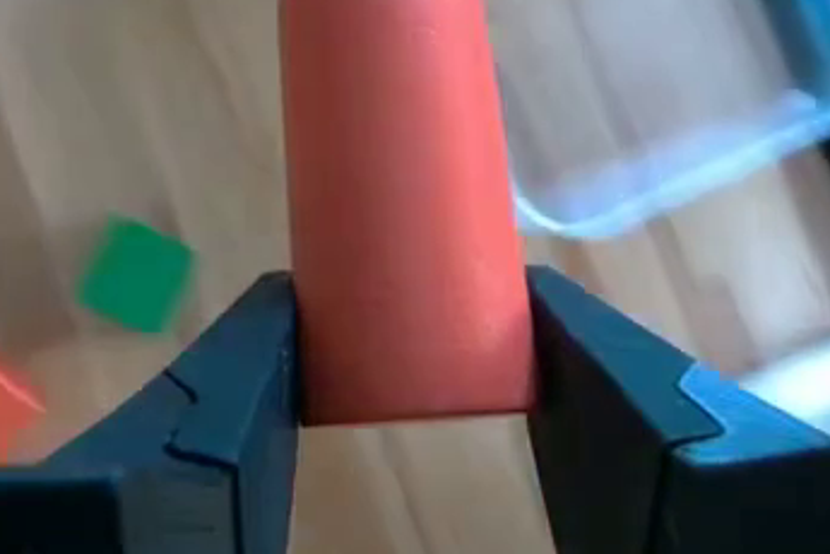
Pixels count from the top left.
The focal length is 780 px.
(1) Look at the red cylinder. Is the green cube near x=140, y=266 farther from the camera than that, or closer?
[A] closer
[B] farther
Solution: [B] farther
(2) Can you confirm whether the green cube near x=140, y=266 is narrower than 2in?
[A] Yes
[B] No
Solution: [A] Yes
(3) The red cylinder is fixed in place; which horizontal direction should the green cube near x=140, y=266 be shifted to reach it?
[A] left
[B] right
Solution: [B] right
